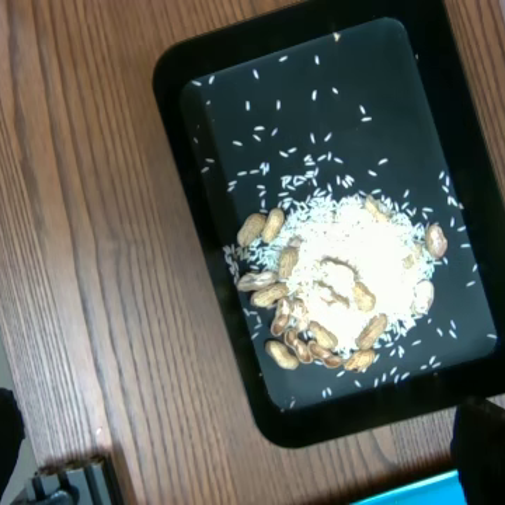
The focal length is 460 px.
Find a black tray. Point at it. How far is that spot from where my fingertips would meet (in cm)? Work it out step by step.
Where the fingertips would meet: at (233, 415), depth ≈ 9.5 cm
Black tray: at (422, 133), depth ≈ 31.7 cm
Forward = object depth - fingertip depth = 31.7 - 9.5 = 22.2 cm
Right of the fingertips ≈ 13.0 cm
Down from the fingertips ≈ -11.7 cm
Distance = √(forward² + right² + down²) = √(22.2² + 13.0² + (-11.7)²) = 28.3 cm
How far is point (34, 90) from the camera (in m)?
0.336
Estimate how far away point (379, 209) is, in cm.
31.7
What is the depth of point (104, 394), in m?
0.340
